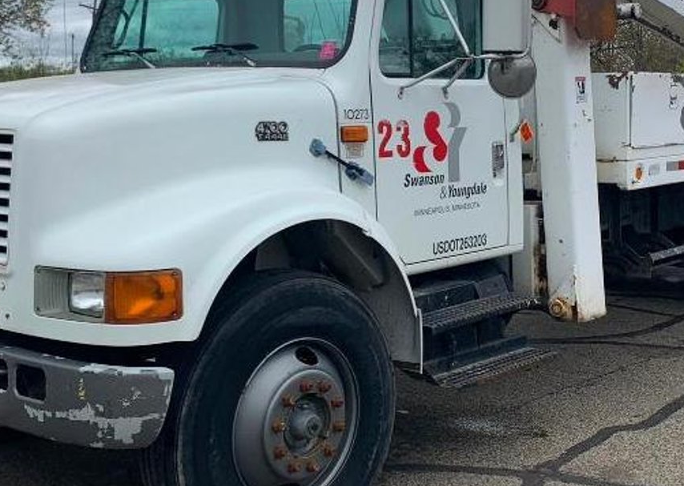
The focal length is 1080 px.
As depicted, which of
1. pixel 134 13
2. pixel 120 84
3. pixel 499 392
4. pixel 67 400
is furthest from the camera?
pixel 499 392

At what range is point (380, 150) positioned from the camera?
4.28 meters

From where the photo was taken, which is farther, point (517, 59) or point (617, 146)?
point (617, 146)

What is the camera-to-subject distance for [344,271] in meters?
4.28

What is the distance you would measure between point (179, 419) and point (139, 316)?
365 mm

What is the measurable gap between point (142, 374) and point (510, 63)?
2.03 metres

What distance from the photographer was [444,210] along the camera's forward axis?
4.58 metres

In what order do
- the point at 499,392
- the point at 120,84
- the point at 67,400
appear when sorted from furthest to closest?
1. the point at 499,392
2. the point at 120,84
3. the point at 67,400

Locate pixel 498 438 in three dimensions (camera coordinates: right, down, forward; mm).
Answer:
(739, 918, 5162)

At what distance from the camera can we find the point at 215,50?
14.7 feet

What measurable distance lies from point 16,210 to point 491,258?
228 cm

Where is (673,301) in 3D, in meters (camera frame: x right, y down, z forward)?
(2.57, 0.45, 8.42)

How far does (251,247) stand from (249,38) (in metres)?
1.29

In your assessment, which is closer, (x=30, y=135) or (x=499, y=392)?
(x=30, y=135)

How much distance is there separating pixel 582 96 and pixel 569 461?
5.63ft

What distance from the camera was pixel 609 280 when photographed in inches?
315

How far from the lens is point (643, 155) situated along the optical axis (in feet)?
18.6

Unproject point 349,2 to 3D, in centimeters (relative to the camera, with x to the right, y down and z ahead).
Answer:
(3, -96, 427)

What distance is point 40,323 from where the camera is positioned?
343 centimetres

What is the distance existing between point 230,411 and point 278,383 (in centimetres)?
21

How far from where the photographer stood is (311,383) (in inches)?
149

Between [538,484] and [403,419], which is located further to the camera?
[403,419]

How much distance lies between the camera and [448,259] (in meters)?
4.63
